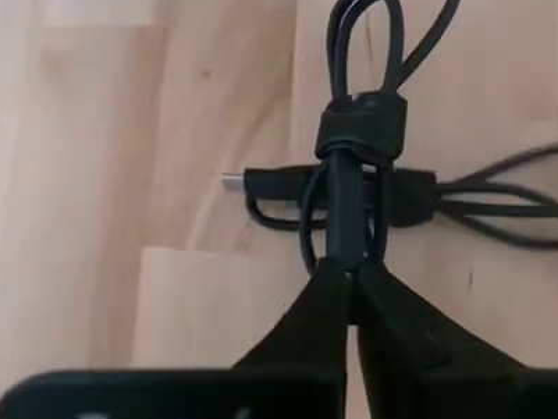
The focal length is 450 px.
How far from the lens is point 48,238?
15.8 cm

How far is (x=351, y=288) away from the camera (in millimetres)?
89

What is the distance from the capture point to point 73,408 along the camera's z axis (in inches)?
1.45

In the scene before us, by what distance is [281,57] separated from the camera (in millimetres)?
161

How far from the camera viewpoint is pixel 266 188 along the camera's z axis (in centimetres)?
14.3

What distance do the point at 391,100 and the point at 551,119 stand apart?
73 millimetres

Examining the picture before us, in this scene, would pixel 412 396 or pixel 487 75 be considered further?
pixel 487 75

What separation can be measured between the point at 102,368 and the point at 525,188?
0.496 feet

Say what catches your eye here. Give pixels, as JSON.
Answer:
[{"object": "bundled USB cable", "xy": [380, 191]}]

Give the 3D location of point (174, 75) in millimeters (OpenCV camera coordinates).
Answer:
(-37, -48, 163)

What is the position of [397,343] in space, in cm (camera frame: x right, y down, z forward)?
(1.8, 2.0, 6.7)

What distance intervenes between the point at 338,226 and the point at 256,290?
1.98 inches

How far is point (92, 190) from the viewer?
0.160 m

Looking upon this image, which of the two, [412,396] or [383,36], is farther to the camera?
[383,36]

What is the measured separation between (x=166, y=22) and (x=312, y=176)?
0.276 ft

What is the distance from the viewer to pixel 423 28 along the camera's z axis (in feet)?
0.517

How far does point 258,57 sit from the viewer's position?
0.162 meters
